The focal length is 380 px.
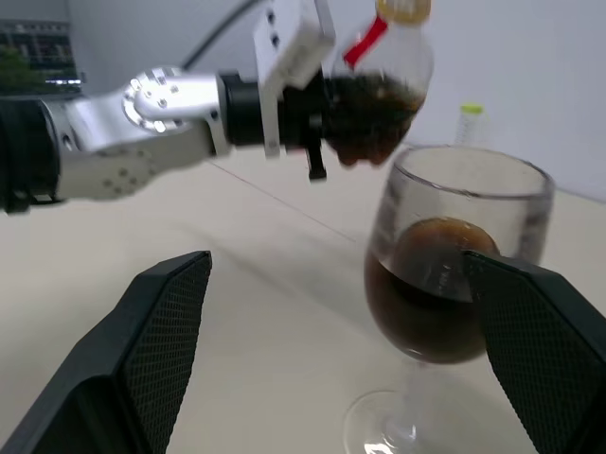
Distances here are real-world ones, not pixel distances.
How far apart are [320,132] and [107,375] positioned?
0.226m

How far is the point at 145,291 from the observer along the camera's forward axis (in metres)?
0.071

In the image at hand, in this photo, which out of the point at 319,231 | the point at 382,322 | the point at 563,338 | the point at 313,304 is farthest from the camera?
the point at 319,231

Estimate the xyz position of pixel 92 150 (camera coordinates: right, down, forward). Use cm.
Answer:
(-12.9, -4.8, 23.1)

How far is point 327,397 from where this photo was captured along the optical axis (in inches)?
10.14

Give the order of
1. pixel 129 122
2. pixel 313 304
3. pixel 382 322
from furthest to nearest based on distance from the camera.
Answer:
pixel 313 304
pixel 129 122
pixel 382 322

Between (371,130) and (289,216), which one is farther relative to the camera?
(289,216)

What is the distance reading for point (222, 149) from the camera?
0.264 metres

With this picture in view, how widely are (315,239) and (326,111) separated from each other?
0.695 ft

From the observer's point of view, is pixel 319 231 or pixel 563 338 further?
pixel 319 231

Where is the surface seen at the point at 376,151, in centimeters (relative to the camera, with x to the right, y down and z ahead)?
(5.8, -5.7, 27.8)

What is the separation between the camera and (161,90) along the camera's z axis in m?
0.242

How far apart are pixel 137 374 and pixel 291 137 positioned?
220mm

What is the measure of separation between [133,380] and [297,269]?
33.0 centimetres

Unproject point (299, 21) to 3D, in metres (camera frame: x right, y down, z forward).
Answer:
(0.000, -0.103, 0.184)

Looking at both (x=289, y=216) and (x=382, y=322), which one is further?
(x=289, y=216)

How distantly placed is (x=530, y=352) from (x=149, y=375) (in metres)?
0.073

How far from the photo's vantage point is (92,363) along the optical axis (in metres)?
0.057

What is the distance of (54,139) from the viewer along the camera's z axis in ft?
0.735

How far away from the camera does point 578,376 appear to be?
0.061 metres

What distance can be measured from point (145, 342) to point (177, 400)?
2.1 centimetres

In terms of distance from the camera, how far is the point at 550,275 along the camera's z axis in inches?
2.99

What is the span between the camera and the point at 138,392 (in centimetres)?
6.0
